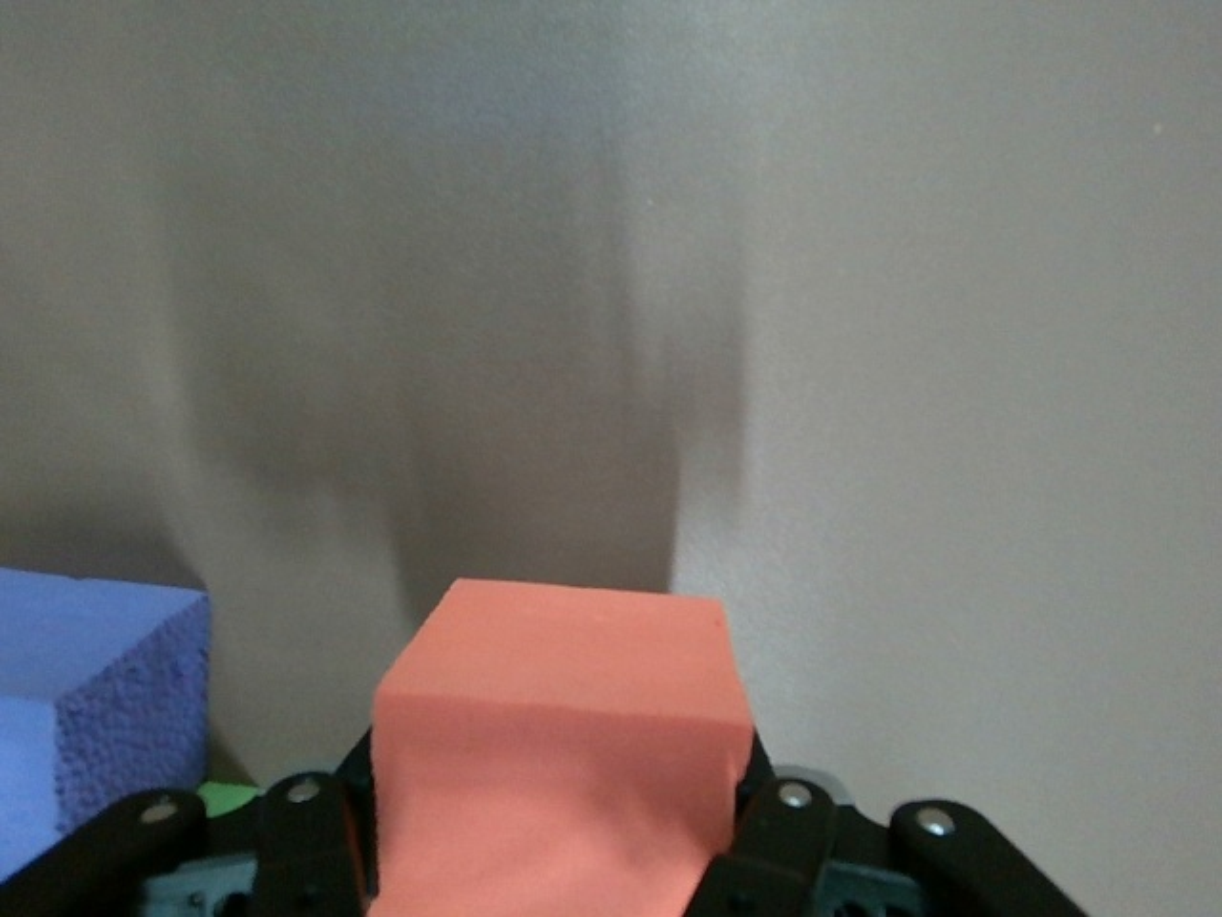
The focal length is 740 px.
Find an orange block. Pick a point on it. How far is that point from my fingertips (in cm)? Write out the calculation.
Where the fingertips would meet: pixel (570, 746), depth: about 16.4 cm
Orange block: pixel (562, 730), depth: about 11.6 cm
Ahead = object depth - fingertip depth = 11.6 - 16.4 = -4.8 cm
Right of the fingertips: about 0.2 cm
Down from the fingertips: about -2.1 cm
Straight-line distance = sqrt(ahead^2 + right^2 + down^2) = sqrt((-4.8)^2 + 0.2^2 + (-2.1)^2) = 5.2 cm
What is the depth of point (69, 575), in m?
0.202
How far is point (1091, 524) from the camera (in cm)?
20.9
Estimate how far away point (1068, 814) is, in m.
0.229
